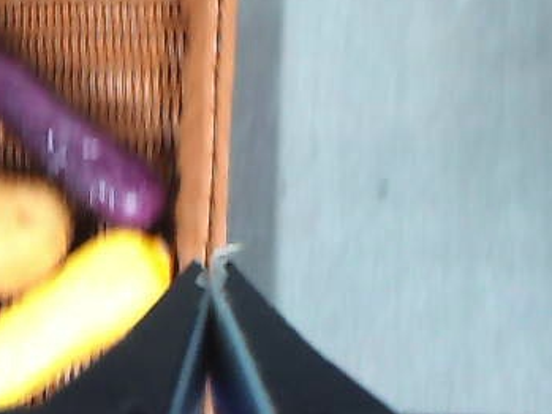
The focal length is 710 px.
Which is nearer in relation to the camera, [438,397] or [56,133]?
[56,133]

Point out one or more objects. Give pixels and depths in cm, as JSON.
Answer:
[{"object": "purple eggplant", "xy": [57, 133], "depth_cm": 34.2}, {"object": "basket", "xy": [207, 46], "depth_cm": 34.0}, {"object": "yellow corn cob", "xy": [57, 319], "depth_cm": 32.9}]

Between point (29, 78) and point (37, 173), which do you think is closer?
point (29, 78)

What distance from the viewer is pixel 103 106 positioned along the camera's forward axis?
0.391m

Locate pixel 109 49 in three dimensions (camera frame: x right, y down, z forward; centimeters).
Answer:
(-9.5, -9.0, 39.5)

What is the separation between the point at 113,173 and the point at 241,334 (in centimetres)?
25.1

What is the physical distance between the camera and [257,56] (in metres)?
0.400

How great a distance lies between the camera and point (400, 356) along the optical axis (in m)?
0.373

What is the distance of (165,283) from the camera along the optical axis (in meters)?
0.339

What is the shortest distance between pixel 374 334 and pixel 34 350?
167 millimetres

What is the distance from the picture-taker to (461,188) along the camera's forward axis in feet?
1.260

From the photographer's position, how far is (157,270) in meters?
0.336

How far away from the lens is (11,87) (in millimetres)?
348

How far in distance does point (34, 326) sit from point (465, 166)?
23.2 centimetres

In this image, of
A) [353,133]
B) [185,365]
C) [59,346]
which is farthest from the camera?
[353,133]

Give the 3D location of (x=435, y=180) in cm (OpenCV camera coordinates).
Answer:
(8.4, -1.4, 38.5)

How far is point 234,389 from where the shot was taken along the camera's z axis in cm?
10.0

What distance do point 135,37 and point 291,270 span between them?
159 mm
